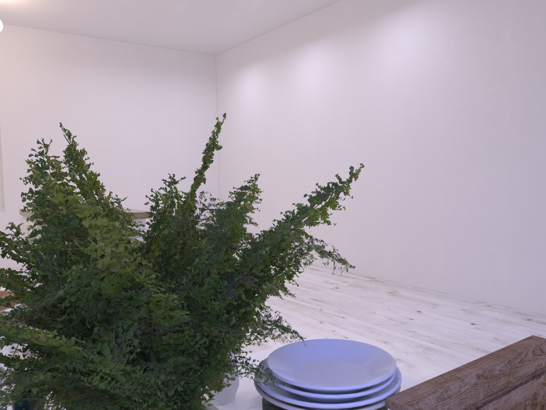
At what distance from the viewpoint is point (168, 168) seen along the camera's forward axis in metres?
6.92

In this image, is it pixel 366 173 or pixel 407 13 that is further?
pixel 366 173

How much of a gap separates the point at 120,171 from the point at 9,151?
4.43ft

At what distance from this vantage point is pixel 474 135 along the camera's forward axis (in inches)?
153

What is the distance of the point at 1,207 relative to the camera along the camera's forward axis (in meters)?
5.81

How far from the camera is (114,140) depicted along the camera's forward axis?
6447 mm

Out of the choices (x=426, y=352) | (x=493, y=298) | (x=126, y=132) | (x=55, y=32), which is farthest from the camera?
(x=126, y=132)

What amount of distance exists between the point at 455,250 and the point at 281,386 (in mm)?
3940

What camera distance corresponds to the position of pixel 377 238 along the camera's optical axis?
481cm

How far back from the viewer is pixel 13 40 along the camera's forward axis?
5.69 metres

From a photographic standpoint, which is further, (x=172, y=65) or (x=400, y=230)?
(x=172, y=65)

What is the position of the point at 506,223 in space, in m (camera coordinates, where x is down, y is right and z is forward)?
(0.15, 1.83, 3.71)

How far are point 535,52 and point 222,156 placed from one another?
469 cm

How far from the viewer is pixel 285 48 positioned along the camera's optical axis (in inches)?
231

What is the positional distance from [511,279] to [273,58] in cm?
389

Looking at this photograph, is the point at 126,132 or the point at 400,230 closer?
the point at 400,230

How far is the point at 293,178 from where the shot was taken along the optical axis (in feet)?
19.3

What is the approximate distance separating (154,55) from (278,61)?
1.91 meters

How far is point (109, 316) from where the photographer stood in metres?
0.43

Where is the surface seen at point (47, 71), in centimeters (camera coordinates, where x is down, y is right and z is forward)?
(-167, -282, 593)

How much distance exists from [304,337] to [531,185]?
6.73ft

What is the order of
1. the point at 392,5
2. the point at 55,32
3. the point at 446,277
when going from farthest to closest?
the point at 55,32 > the point at 392,5 > the point at 446,277

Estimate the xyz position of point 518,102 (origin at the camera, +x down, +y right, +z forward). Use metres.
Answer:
(-0.77, 1.86, 3.59)
